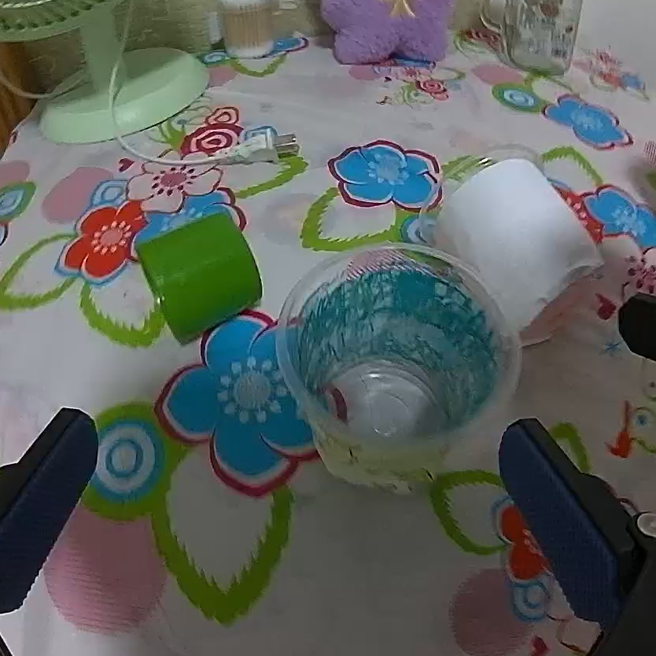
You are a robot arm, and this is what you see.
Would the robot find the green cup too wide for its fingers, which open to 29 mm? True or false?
true

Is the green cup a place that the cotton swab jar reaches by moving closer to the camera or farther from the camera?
closer

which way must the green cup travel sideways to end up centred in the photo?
right

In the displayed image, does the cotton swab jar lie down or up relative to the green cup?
up

